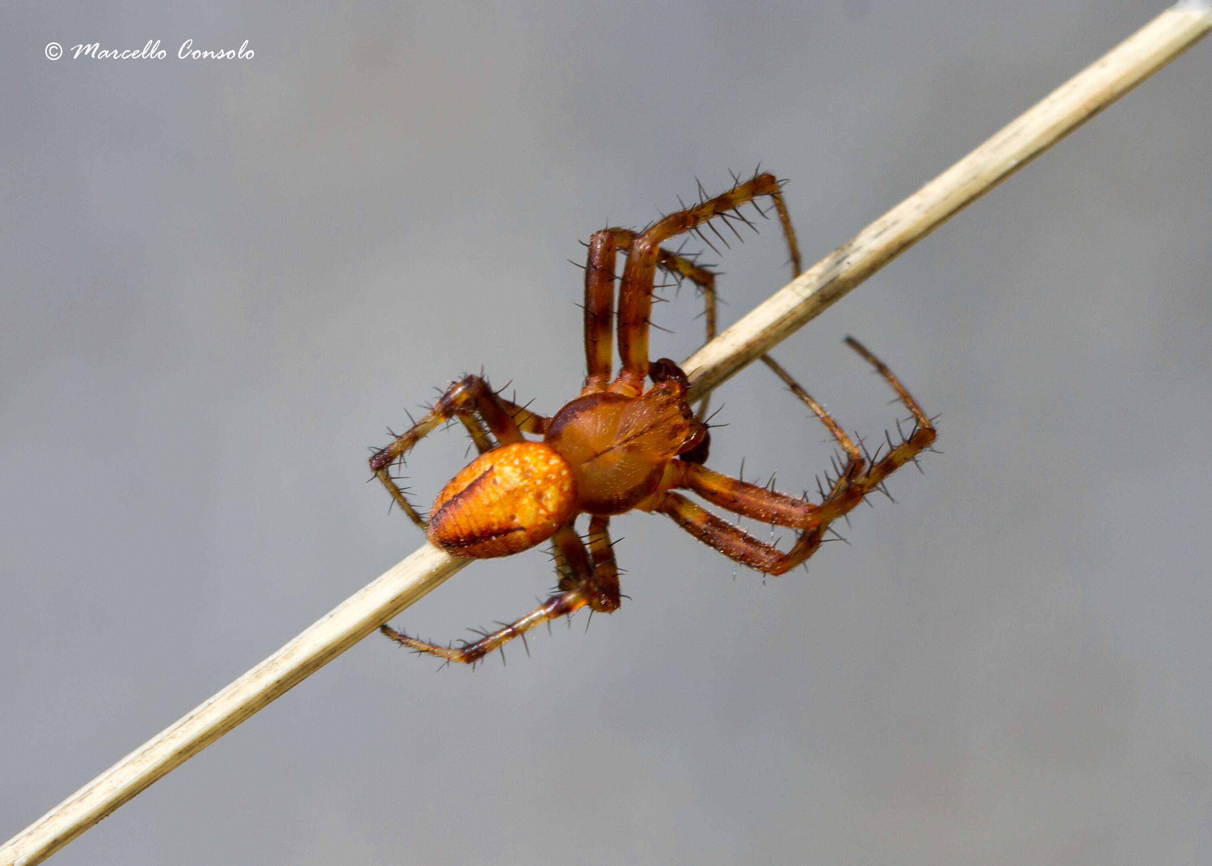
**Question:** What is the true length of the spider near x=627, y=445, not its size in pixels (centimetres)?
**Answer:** 1.4

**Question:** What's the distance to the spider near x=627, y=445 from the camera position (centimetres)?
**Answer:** 3.4

